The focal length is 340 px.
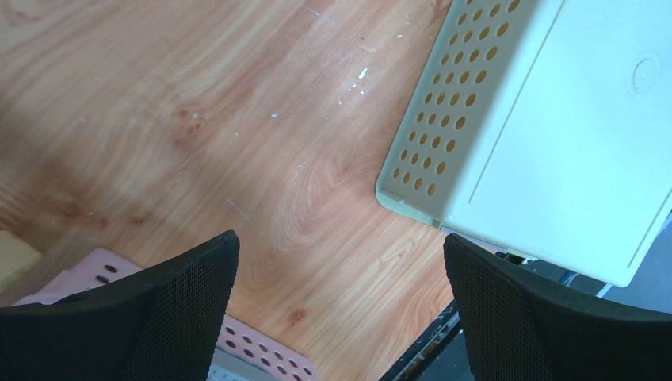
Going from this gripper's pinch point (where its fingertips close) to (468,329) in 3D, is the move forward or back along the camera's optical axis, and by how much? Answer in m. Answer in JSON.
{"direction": "back", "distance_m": 0.031}

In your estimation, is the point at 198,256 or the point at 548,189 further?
the point at 548,189

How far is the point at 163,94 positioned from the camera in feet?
0.70

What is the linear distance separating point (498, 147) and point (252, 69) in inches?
6.36

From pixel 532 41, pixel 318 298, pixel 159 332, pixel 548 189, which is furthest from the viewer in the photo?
pixel 318 298

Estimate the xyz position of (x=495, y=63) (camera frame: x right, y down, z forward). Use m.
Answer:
(0.089, -0.075, 0.196)

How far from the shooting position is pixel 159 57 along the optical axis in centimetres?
20.7

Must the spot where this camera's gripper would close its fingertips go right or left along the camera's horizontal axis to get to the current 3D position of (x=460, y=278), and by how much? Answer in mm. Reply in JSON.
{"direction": "right", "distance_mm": 45}

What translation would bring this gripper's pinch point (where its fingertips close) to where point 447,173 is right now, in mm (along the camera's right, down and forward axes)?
(64, -31, 57)

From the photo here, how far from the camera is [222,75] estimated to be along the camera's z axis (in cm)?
22.0

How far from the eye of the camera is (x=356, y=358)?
1.025ft

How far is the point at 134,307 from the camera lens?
0.242 feet

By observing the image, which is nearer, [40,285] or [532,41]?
[532,41]

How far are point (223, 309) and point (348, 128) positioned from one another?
0.534ft

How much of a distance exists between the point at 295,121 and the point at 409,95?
0.292ft

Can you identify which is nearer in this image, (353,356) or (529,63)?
(529,63)

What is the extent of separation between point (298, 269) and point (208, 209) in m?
0.08

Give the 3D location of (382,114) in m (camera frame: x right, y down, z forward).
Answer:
(0.030, -0.060, 0.258)

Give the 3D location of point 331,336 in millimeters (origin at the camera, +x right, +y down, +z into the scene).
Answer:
(-9, 125, 298)

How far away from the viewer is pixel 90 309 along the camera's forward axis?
0.06 metres

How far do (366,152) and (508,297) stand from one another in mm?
184

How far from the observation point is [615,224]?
243 millimetres

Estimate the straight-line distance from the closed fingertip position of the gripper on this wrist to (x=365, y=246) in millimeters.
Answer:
139

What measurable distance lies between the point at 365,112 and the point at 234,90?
0.09 metres

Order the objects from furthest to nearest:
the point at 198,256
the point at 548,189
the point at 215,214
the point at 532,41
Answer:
the point at 215,214 → the point at 548,189 → the point at 532,41 → the point at 198,256

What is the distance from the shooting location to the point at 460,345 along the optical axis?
0.35 m

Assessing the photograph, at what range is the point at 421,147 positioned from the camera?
9.37 inches
